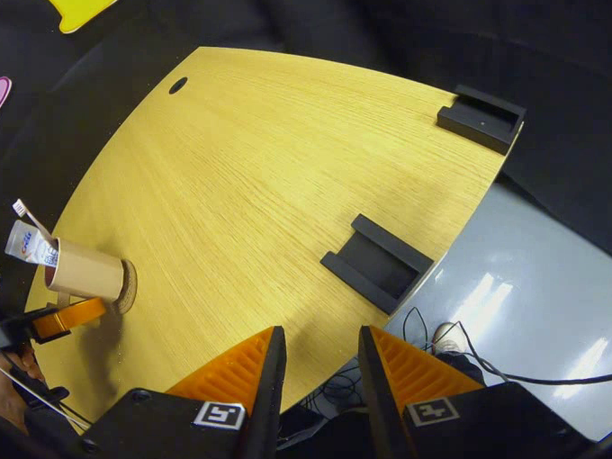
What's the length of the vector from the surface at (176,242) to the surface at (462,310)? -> 922 mm
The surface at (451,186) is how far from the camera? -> 207 mm
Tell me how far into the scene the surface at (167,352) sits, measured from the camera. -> 280 mm
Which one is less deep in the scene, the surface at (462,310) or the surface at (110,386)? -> The surface at (110,386)
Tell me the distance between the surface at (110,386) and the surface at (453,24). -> 909 mm
